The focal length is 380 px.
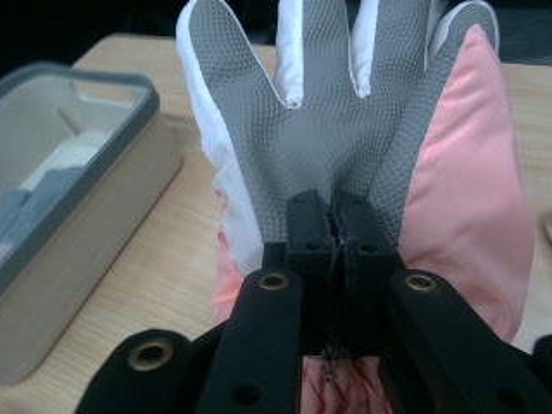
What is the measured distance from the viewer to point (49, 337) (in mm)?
287

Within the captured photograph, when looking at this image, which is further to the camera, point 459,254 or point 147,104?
point 147,104

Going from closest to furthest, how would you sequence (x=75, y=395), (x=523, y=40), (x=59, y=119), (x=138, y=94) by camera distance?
(x=75, y=395) < (x=138, y=94) < (x=59, y=119) < (x=523, y=40)

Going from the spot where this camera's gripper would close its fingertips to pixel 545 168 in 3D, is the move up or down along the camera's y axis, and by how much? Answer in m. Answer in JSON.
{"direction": "up", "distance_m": 0.038}

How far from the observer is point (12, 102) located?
0.39 meters

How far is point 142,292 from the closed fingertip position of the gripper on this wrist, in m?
0.24

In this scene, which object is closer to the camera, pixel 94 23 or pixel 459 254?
pixel 459 254

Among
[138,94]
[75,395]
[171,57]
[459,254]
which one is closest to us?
[459,254]

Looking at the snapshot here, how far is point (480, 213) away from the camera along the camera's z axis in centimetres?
9.9

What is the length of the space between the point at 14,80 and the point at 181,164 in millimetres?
193

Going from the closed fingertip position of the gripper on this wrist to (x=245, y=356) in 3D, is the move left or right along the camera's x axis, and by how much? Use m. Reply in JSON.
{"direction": "left", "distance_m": 0.016}

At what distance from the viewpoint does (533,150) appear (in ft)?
1.00

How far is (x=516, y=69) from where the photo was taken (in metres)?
0.36

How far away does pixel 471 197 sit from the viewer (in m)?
0.10

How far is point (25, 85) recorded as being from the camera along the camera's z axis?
397mm

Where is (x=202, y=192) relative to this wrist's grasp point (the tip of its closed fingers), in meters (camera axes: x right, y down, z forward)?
(-0.081, -0.020, 0.245)

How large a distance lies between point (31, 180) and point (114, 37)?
0.29m

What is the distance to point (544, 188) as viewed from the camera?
28.2 centimetres

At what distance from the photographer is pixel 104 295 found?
1.025ft

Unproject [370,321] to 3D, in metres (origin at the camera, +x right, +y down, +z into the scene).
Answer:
(0.019, 0.023, 0.076)

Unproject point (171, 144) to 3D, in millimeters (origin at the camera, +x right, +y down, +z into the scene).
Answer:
(-98, -59, 356)

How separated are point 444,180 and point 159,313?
0.25 meters

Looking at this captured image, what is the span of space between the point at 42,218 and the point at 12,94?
8.66 inches

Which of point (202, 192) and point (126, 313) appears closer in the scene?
point (126, 313)

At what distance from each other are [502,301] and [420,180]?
39 millimetres

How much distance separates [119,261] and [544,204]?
0.35 meters

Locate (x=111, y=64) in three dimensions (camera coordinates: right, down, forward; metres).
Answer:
(-0.235, -0.204, 0.541)
